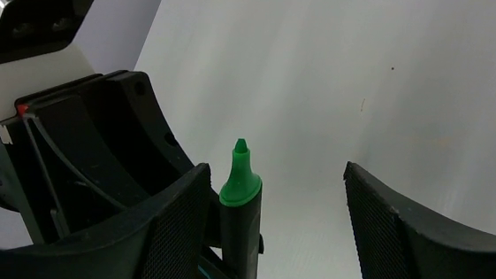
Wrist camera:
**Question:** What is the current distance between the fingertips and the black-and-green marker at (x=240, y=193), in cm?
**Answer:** roughly 1.9 cm

